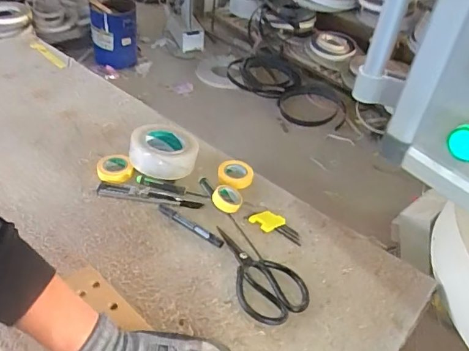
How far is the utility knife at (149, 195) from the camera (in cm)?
77.8
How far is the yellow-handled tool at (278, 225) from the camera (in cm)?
75.6
